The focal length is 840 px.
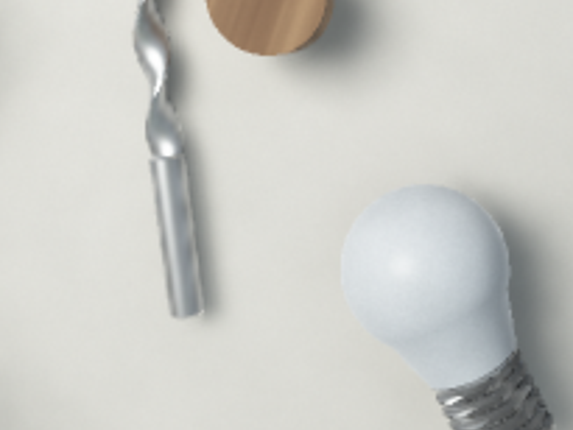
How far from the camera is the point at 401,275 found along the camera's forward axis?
19.7 centimetres

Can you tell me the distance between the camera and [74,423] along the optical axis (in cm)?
26.3

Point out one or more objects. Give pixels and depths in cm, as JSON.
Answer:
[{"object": "bulb", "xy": [448, 316], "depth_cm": 19.8}]

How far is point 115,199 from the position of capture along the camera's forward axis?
0.247m

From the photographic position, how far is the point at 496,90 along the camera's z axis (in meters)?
0.226
